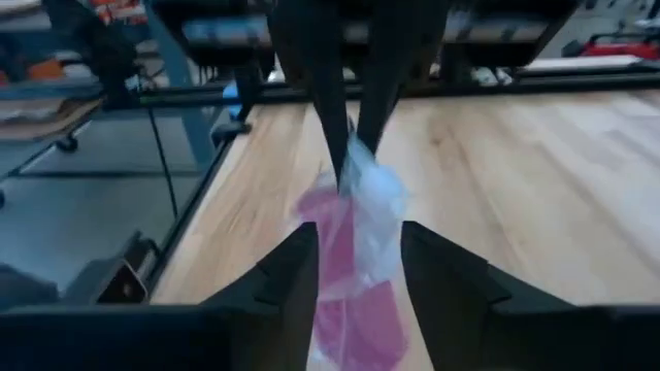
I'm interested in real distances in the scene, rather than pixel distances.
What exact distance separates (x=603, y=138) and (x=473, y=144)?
0.167 metres

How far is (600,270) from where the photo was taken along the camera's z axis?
0.270m

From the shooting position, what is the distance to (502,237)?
30.6cm

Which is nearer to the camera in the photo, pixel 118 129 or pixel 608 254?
pixel 608 254

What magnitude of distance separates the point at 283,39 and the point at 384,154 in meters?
0.312

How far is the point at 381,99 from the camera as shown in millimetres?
135

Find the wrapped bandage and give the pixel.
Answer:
(356,289)

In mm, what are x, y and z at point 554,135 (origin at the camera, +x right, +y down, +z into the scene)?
(304, -66, 448)

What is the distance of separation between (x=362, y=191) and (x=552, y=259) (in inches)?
9.58

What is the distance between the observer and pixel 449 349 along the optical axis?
0.074m

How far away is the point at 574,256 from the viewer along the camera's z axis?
0.283 m

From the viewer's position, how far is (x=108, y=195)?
172.5 cm

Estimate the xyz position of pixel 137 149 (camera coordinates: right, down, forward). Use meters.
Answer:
(-1.203, -0.215, 2.094)

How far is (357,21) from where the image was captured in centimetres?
14.5

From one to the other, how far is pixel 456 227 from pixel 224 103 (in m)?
0.457

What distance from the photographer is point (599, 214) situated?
321mm

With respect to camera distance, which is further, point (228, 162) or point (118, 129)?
point (118, 129)

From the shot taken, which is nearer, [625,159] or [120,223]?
[625,159]
